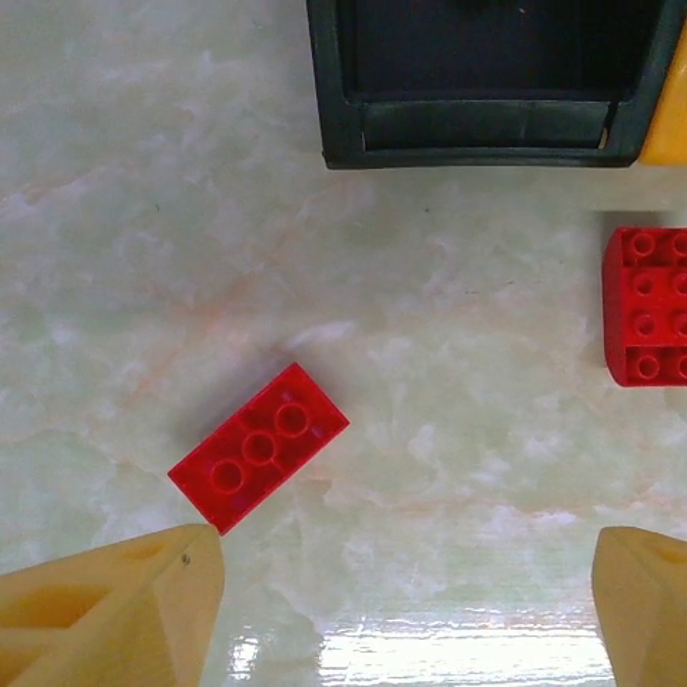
Operator: Quick check: width of the red lego brick @ (291, 421) (cm)? No need to be exact. Return JSON.
Robot: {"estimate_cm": 3}
Operator: Please estimate how far the red lego brick @ (291, 421) lies from the black bin @ (468, 67). (in cm) No need to be exact. Return JSON.
Robot: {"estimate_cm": 17}
Operator: Before I go further, how long is the red lego brick @ (291, 421) (cm)? No need to be exact. Return JSON.
Robot: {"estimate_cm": 6}
